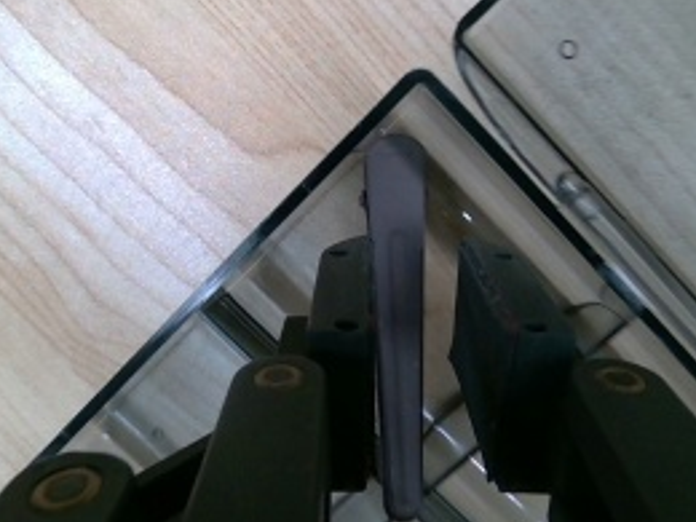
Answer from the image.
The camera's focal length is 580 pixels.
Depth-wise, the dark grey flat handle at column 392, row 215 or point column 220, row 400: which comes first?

Of the two, the dark grey flat handle at column 392, row 215 and point column 220, row 400, the one nearest the camera is the dark grey flat handle at column 392, row 215.

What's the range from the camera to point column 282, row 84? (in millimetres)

Seen from the camera, point column 282, row 84 lies at a depth of 133 mm.

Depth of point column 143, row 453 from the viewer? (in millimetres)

From the lens, point column 143, row 453 is about 154 mm away.

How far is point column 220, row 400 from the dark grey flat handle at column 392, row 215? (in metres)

The real-world distance between point column 220, row 400 and the dark grey flat handle at column 392, row 215 is approximately 0.078 m.

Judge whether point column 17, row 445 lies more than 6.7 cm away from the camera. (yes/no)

Yes

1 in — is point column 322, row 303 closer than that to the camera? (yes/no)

No

